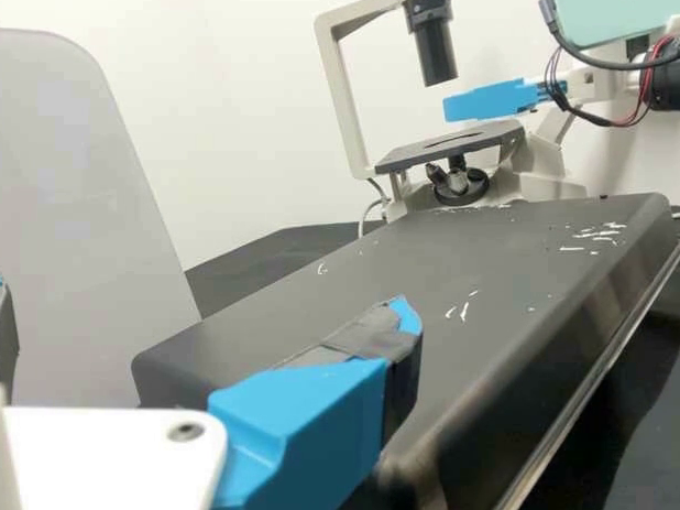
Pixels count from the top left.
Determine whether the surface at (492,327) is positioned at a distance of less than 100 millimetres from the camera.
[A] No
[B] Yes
A
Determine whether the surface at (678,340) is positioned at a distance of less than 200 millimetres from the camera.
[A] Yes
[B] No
B
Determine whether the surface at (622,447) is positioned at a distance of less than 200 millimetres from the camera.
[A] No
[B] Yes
A
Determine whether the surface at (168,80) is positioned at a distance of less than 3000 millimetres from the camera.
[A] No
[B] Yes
B
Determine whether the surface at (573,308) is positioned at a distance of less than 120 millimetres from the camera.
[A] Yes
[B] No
B
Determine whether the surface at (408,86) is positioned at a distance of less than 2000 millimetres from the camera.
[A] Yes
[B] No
A
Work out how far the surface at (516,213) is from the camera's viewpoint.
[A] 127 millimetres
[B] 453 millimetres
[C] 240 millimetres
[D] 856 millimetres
B
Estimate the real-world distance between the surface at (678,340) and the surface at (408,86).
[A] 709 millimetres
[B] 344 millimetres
A
